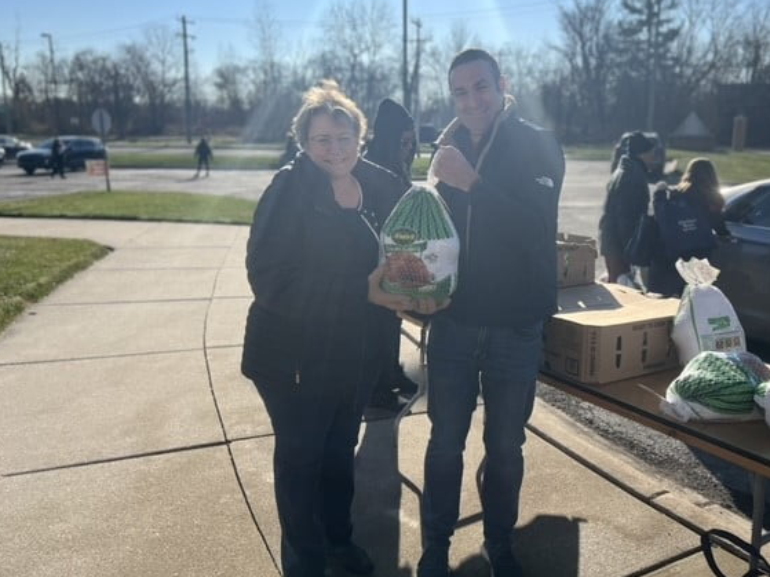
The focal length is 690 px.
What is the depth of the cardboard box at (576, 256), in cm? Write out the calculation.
Edge pixels: (575, 234), (575, 286)
True span ≈ 30.6 cm
Span in the image = 286 - 234 = 52 px
Depth = focal length * true span / span in the image = 690 * 30.6 / 52 = 406.0 cm
